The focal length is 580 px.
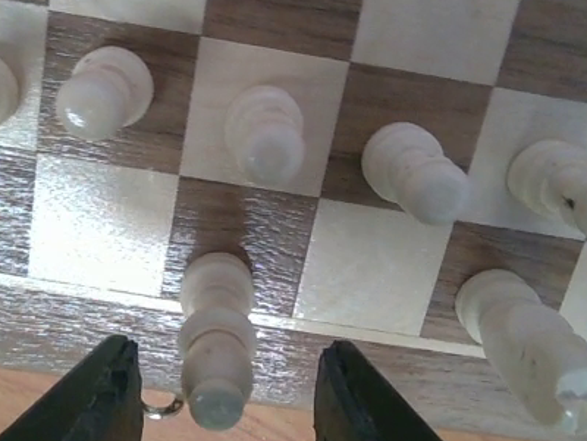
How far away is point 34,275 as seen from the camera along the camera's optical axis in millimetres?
125

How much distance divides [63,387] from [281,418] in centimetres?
11.3

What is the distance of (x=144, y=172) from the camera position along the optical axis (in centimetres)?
11.9

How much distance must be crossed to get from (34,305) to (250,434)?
80mm

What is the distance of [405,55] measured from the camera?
0.116 metres

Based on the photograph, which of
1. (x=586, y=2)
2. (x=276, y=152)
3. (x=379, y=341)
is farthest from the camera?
(x=379, y=341)

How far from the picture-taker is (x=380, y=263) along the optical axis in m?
0.133

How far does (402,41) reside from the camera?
115mm

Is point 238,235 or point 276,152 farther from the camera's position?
point 238,235

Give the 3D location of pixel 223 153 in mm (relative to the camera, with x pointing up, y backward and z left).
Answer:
(14, -120, 15)

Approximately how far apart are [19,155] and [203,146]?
3.9 centimetres

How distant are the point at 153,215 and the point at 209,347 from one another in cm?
3.9

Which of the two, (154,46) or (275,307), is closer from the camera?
(154,46)

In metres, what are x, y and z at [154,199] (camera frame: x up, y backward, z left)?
(0.005, -0.122, 0.030)

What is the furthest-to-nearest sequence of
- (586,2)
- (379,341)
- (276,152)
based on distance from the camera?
(379,341) > (586,2) > (276,152)

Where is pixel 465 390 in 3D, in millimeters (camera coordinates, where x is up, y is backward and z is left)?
(-41, -149, -41)

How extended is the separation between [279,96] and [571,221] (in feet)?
0.192

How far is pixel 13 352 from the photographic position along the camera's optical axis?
132 millimetres

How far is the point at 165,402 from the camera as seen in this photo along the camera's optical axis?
163mm

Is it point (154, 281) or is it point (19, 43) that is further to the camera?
point (154, 281)

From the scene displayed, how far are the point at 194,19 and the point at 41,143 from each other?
4.1 cm

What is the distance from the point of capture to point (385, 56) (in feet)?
0.381

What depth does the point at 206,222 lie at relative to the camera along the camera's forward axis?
0.125m
